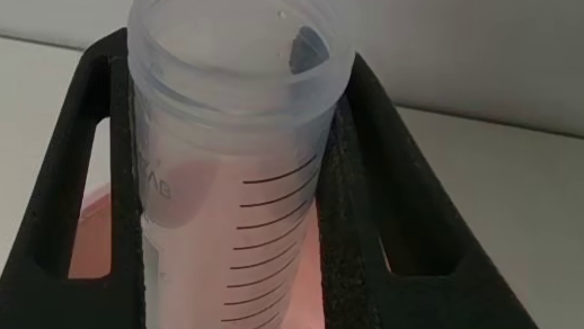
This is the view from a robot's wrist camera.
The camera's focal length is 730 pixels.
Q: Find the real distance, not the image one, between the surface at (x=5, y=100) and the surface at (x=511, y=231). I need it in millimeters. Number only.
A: 207
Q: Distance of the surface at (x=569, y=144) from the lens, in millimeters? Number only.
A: 315
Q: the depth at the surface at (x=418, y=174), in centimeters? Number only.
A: 9.8
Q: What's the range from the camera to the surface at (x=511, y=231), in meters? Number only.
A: 0.297
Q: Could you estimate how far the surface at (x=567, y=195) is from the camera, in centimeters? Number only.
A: 30.5
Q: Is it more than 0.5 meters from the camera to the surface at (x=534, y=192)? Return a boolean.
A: false
